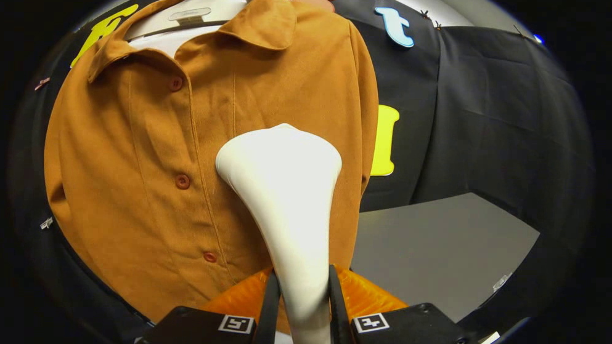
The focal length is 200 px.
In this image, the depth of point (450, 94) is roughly 716 mm.
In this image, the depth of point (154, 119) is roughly 134 mm.
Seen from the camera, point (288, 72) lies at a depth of 168 mm.
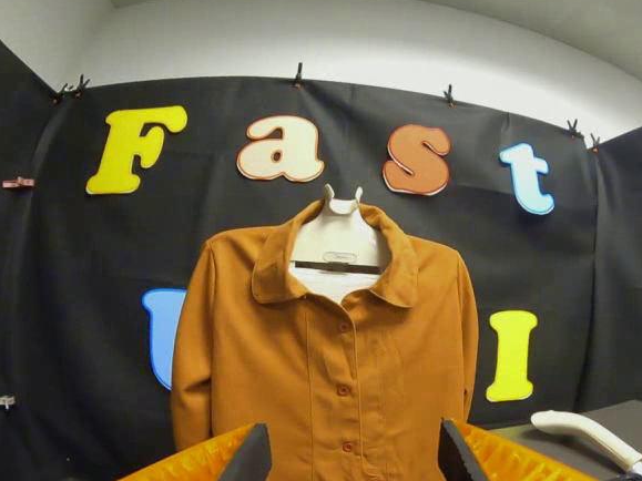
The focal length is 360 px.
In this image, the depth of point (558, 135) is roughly 1104 mm.
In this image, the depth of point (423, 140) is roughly 1026 mm.
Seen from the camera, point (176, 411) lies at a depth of 403 mm.
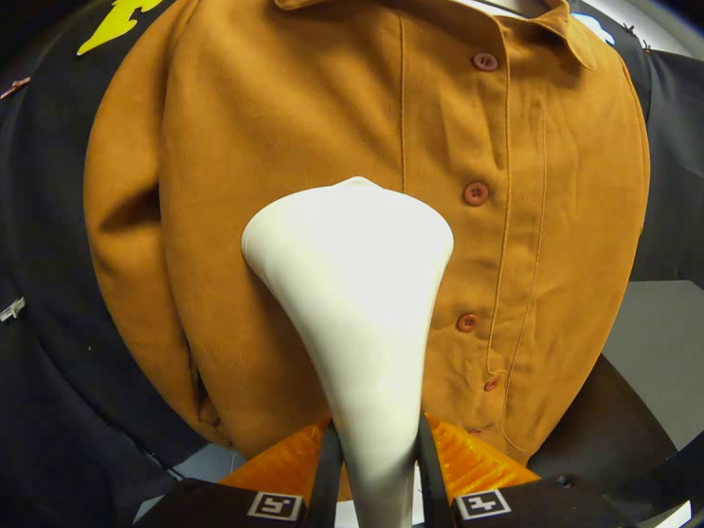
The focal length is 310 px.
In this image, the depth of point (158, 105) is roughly 120 mm.
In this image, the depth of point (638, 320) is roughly 264 mm.
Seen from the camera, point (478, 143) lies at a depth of 150 mm.
